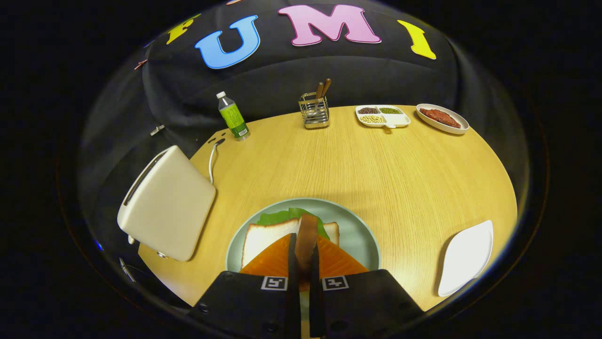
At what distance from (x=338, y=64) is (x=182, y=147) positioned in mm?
1004

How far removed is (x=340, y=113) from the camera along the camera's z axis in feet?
1.605

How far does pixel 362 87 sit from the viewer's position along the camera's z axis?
492 mm

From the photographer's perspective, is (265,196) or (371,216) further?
(265,196)

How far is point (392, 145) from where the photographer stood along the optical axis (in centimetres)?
30.8

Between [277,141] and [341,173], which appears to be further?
[277,141]

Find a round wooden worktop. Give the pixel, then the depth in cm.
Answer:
[357,165], 29.1 cm

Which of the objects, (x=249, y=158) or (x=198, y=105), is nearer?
(x=249, y=158)

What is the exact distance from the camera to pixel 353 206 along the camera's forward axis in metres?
0.225

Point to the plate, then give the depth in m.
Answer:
[362, 235], 0.177 m

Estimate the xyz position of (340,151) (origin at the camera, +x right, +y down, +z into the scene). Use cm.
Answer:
(7.9, -6.2, 33.6)

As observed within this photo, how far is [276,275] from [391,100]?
0.726 m

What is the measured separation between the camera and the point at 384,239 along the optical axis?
174mm

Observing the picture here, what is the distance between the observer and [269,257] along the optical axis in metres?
0.099

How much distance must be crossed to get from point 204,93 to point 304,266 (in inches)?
33.72

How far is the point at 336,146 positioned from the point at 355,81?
1.271 feet

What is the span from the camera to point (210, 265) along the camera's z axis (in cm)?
19.1

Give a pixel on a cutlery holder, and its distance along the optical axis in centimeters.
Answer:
(314, 112), 41.1 centimeters

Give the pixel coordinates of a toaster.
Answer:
[164, 207]

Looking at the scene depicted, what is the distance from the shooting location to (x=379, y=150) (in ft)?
1.005

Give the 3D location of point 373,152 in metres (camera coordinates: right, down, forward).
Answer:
(0.146, -0.056, 0.305)
